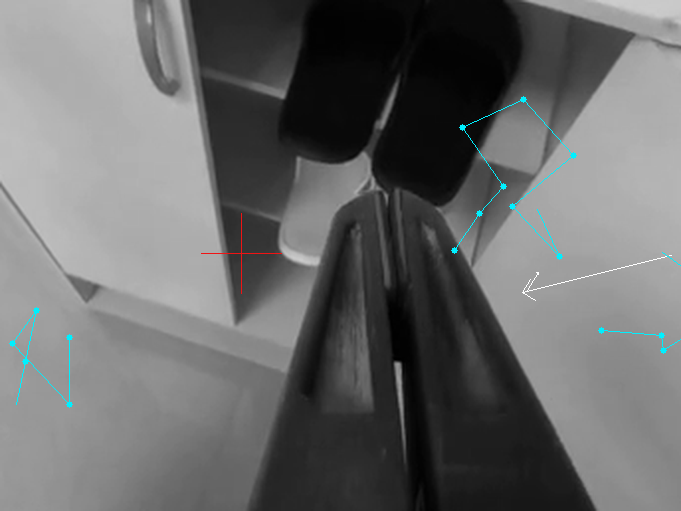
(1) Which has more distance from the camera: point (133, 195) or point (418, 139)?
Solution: Point (133, 195).
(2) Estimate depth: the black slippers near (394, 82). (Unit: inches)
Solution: 20.6 inches.
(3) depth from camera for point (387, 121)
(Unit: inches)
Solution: 20.1 inches.
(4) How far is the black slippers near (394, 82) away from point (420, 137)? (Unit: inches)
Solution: 2.4 inches.
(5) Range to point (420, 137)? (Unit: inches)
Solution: 19.5 inches.
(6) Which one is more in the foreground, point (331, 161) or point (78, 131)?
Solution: Point (331, 161).
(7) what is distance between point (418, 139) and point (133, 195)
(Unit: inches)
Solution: 13.2 inches.
